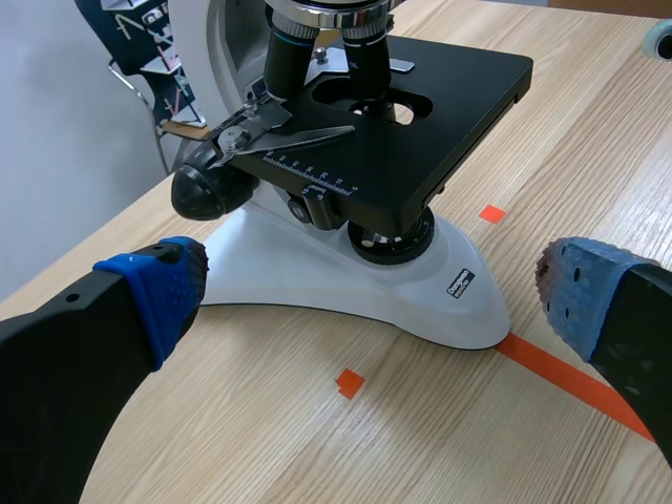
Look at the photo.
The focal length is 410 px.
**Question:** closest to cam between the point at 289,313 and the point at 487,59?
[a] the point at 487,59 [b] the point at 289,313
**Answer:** a

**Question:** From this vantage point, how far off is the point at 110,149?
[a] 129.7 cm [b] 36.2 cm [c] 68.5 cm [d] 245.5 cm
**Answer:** a

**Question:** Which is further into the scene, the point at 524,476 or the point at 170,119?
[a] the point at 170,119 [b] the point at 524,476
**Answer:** a

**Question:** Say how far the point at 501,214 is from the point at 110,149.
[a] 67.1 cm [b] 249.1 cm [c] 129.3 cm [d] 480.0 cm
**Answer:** c

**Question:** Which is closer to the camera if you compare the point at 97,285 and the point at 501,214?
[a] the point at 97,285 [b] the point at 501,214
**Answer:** a

